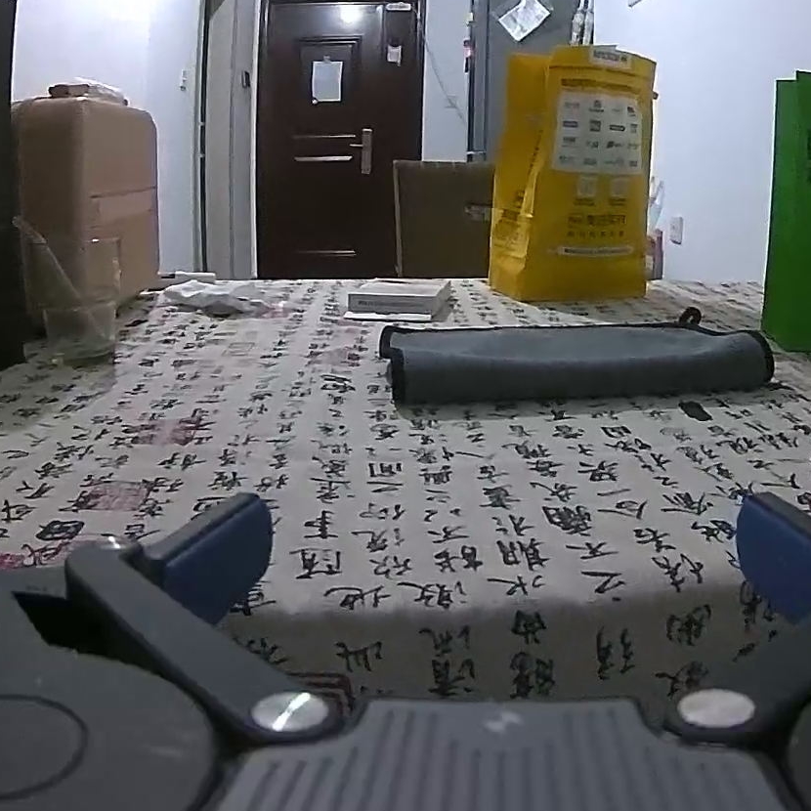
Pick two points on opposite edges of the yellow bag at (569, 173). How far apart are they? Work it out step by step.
Actual span ~ 19.1 cm
Opposite edges: (496, 170), (649, 177)
Apparent span = sqrt((649 - 496)**2 + (177 - 170)**2) = 153 px
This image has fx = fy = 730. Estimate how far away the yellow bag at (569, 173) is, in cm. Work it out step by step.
Distance from the camera = focal length * actual span / apparent span = 730 * 19.1 / 153 = 91.1 cm
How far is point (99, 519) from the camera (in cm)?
30.0
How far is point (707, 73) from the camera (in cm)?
201.3
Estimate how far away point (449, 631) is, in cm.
25.7
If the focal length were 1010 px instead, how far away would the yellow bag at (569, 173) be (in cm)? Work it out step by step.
Distance from the camera = focal length * actual span / apparent span = 1010 * 19.1 / 153 = 126.1 cm
